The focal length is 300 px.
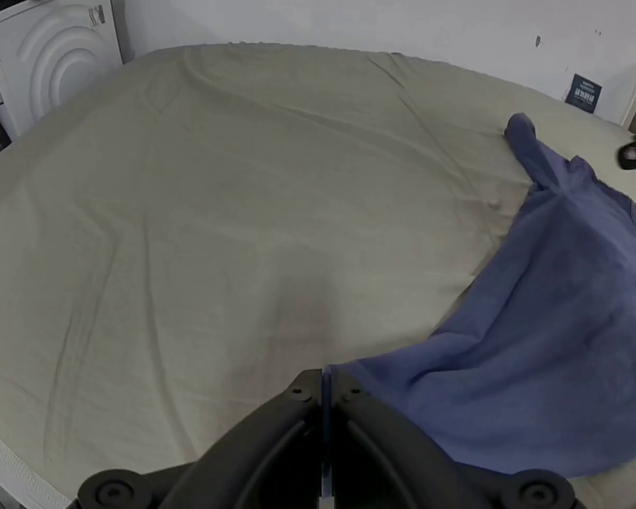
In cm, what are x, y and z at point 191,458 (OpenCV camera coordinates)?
(-8.2, 13.2, 15.3)

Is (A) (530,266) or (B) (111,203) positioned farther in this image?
(B) (111,203)

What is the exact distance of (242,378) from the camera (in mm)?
191

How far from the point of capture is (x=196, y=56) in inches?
27.08

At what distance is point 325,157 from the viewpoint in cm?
35.1

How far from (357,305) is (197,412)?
14.2 cm

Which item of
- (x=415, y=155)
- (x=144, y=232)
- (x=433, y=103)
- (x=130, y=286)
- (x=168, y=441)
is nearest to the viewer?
(x=168, y=441)

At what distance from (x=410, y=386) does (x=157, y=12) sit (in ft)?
4.501

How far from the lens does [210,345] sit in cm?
20.4

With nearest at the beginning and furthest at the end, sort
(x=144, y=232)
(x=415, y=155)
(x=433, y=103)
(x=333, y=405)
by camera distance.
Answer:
(x=333, y=405) → (x=144, y=232) → (x=415, y=155) → (x=433, y=103)

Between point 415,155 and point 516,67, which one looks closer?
point 415,155

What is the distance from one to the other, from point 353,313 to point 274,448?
0.544ft

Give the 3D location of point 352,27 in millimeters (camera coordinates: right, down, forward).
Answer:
(114, -770, 819)

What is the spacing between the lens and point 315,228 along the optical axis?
277 millimetres

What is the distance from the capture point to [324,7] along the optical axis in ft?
2.542

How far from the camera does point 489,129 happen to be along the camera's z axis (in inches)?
17.83

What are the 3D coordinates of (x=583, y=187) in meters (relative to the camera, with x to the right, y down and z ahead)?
(0.434, -0.106, 0.352)

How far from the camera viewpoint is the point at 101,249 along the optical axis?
252 mm

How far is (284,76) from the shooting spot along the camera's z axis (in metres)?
0.554

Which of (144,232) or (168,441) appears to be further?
(144,232)

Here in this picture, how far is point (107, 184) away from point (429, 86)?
2.159ft

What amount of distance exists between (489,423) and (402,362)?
8.3 cm

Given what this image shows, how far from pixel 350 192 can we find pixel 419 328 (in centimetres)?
16.0
